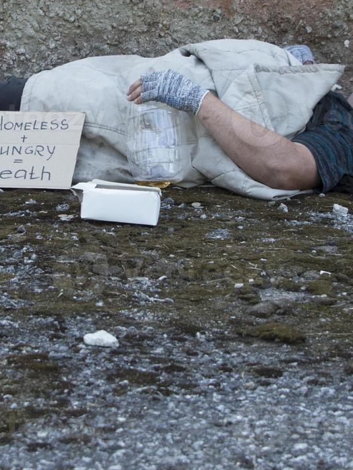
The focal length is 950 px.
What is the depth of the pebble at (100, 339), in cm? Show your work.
Opposite edges: (83, 337), (118, 341)
Real size ≈ 8.2 cm
Size in pixels = √((118 - 83)² + (341 - 337)²) = 35 px
Depth = focal length × real size / size in pixels = 950 × 8.2 / 35 = 222.6 cm
